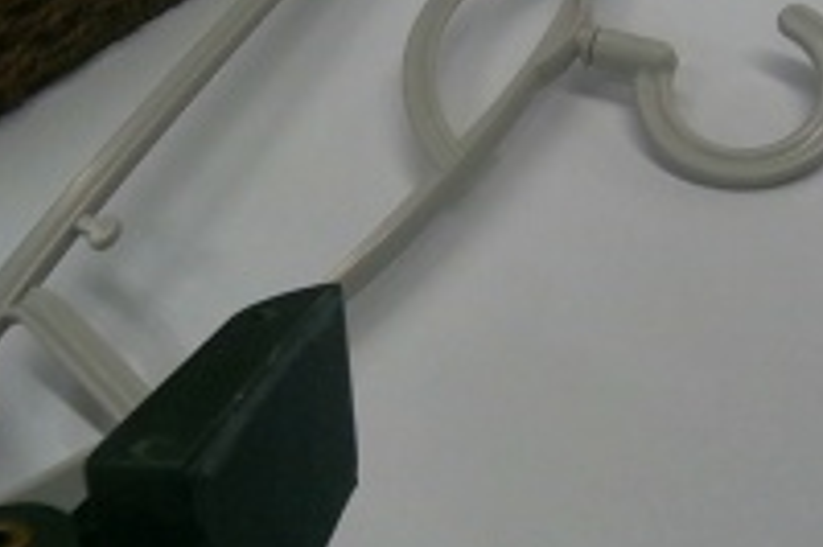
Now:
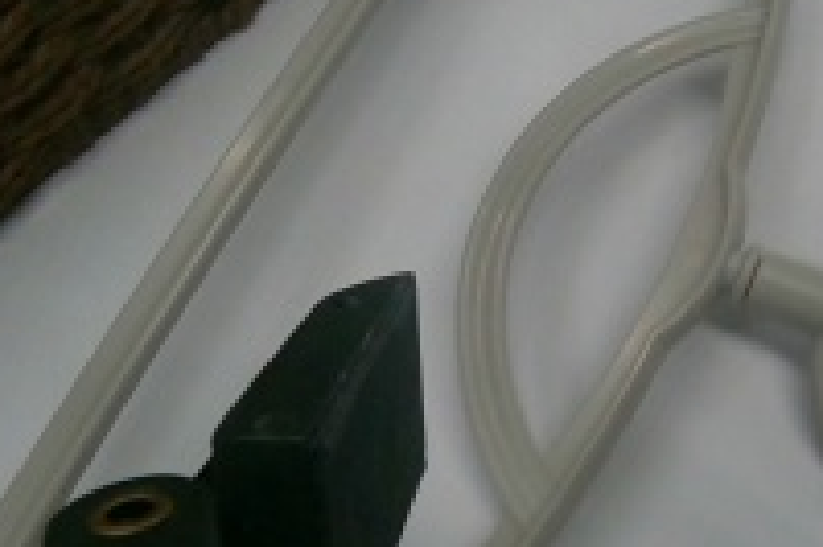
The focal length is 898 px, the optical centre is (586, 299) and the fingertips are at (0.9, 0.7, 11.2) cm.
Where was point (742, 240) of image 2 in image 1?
[587, 22]
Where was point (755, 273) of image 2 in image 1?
[594, 38]
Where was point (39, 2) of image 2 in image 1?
out of view
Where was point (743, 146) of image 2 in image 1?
out of view
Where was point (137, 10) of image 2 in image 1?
out of view
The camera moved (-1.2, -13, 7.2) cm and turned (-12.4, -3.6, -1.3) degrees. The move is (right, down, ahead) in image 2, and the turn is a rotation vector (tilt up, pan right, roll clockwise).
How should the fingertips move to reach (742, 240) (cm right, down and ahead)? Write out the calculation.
Same point in image 1: (587, 22)
Lens distortion: small
Corrected for the turn = (587, 22) rotated by (12.4, 3.6, 1.3) degrees = (656, -210)
Parallax in y = -210 - 240 = -450 px
Pixels from centre = -210 - 299 = -509 px
Depth = (focal length × move down - pixels from centre × move ahead) / parallax = (898 × (-13) - (-509) × 7.2) / (-450) = (-11674 - (-3664.8)) / (-450) = -8009.2 / (-450) = 17.8 cm
Right of the camera = (x - centre x) × depth / focal length = (742 - 586) × 17.8 / 898 = 3.1 cm
Down from the camera = (y - centre y) × depth / focal length = (240 - 299) × 17.8 / 898 = -1.2 cm
From the fingertips = (right, down, depth) - fingertips = (3.1, -1.2, 17.8) - (0.9, 0.7, 11.2) = (2.2, -1.9, 6.6) cm
Between the fingers? no
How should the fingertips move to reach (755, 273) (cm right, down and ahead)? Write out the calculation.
Same point in image 1: (594, 38)
Lens distortion: small
Corrected for the turn = (594, 38) rotated by (12.4, 3.6, 1.3) degrees = (663, -191)
Parallax in y = -191 - 273 = -464 px
Pixels from centre = -191 - 299 = -490 px
Depth = (focal length × move down - pixels from centre × move ahead) / parallax = (898 × (-13) - (-490) × 7.2) / (-464) = (-11674 - (-3528)) / (-464) = -8146 / (-464) = 17.6 cm
Right of the camera = (x - centre x) × depth / focal length = (755 - 586) × 17.6 / 898 = 3.3 cm
Down from the camera = (y - centre y) × depth / focal length = (273 - 299) × 17.6 / 898 = -0.5 cm
From the fingertips = (right, down, depth) - fingertips = (3.3, -0.5, 17.6) - (0.9, 0.7, 11.2) = (2.4, -1.2, 6.4) cm
Between the fingers? no
